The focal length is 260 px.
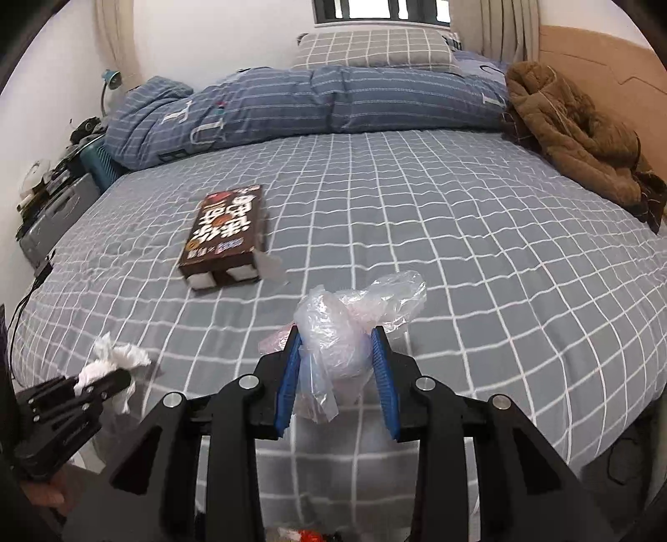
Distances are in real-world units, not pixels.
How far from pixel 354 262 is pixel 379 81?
64.2cm

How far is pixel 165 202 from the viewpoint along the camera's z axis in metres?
0.489

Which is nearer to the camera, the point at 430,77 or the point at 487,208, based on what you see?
the point at 487,208

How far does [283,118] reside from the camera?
25.86 inches

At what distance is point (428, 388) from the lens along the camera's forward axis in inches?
2.89

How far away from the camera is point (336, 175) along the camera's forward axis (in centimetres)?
46.3

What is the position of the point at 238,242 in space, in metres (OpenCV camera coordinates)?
(-0.106, -0.031, 0.254)

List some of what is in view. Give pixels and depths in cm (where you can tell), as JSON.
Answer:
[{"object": "clear plastic bag", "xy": [350, 317]}, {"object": "brown fleece coat", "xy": [575, 138]}, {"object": "checked pillow", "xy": [375, 46]}, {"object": "rolled blue striped duvet", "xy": [313, 100], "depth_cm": 62.3}]

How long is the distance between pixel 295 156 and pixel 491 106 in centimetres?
67.7

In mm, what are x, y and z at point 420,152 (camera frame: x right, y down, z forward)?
(190, -282, 541)

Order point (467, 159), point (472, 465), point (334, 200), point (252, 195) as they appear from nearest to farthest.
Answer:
point (472, 465) → point (252, 195) → point (334, 200) → point (467, 159)

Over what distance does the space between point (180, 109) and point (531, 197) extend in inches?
42.16

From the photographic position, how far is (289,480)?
13.3 cm

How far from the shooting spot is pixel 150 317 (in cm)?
24.6

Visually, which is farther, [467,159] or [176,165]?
[176,165]

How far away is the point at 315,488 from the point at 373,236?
0.885 feet

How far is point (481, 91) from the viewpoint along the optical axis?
59.8 centimetres

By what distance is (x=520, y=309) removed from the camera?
21.1cm
